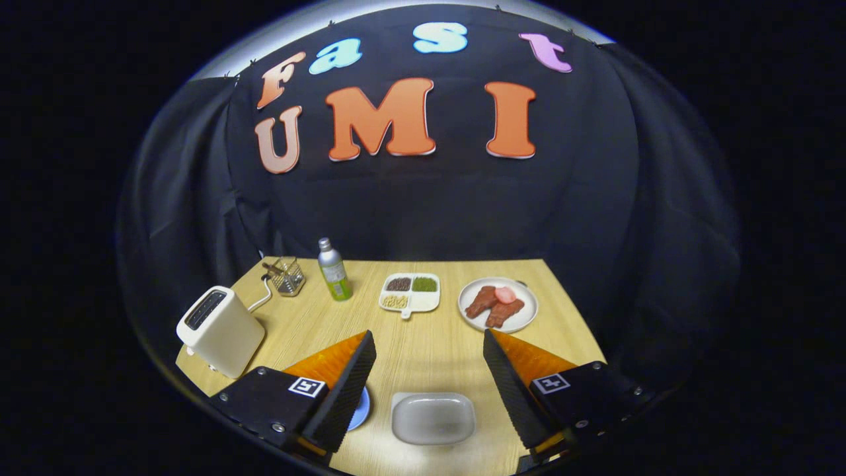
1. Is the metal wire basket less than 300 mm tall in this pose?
yes
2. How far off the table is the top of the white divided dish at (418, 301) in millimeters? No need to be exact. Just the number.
17
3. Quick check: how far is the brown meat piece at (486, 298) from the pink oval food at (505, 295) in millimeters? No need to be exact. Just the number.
50
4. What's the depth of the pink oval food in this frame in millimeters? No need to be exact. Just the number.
497
